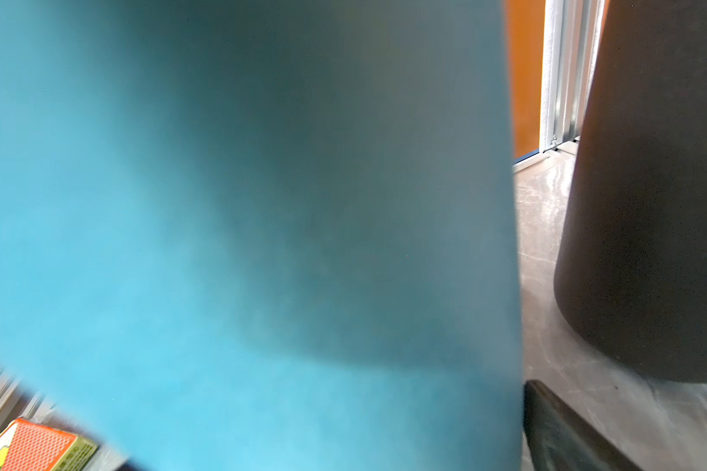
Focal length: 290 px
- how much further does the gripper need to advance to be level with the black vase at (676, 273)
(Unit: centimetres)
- ~4.0 cm
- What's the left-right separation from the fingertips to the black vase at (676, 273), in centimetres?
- 12.7 cm right
